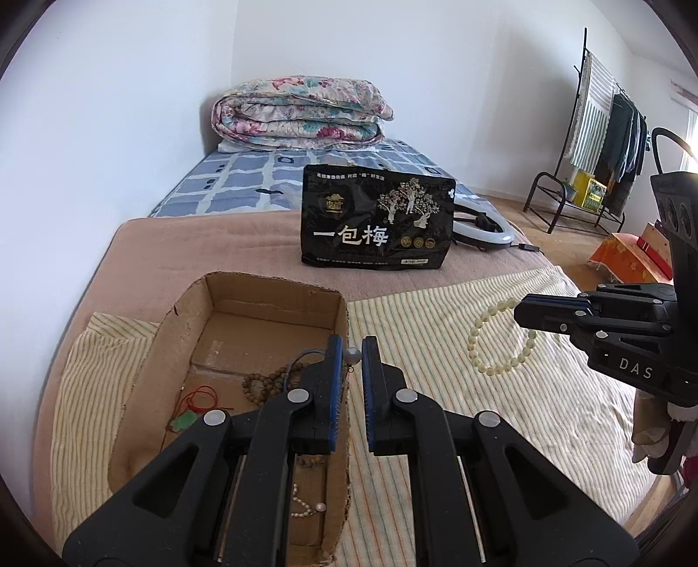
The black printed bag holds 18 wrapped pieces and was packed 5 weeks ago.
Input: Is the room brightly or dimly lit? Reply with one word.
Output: Brightly
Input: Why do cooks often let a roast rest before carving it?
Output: Resting helps the meat keep more of its juices when it is cut.
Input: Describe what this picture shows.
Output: A two-jawed gripper holds a small grey bead by a cardboard box of beaded jewellery, with a black printed bag and a bed behind it.
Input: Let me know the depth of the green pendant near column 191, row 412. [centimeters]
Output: ~20.0 centimetres.
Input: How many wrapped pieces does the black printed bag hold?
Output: 18 wrapped pieces
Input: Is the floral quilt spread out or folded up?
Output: The floral quilt is folded up into a thick stack.
